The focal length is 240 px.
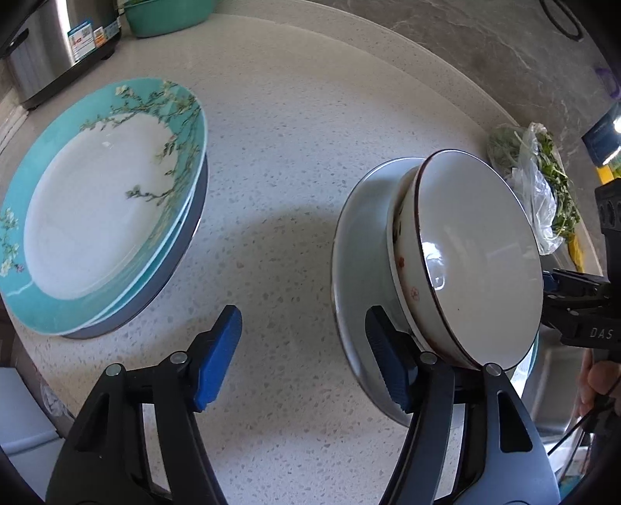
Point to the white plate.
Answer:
[346,272]

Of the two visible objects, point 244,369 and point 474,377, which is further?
point 244,369

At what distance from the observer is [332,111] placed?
0.215m

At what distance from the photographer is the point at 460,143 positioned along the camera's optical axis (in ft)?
0.879

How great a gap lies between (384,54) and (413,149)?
0.806ft

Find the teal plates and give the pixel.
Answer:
(97, 202)

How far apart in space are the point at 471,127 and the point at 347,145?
12.00 inches

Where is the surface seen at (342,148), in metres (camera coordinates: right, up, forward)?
(0.035, 0.094, 0.199)

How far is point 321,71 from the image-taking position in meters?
0.247

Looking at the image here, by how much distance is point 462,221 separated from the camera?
12.9 cm

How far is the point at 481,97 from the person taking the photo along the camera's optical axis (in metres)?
0.265

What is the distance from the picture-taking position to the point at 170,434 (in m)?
0.046

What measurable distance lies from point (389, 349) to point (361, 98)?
27.5 centimetres

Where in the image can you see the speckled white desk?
(291, 163)

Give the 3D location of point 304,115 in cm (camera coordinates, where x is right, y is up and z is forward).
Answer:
(0.2, 13.3, 20.5)

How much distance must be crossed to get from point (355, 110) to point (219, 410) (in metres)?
0.295

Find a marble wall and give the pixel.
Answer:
[485, 51]

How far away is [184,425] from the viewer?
0.050 m

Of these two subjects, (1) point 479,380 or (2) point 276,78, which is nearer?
(1) point 479,380

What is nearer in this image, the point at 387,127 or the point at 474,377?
the point at 474,377

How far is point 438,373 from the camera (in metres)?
0.060
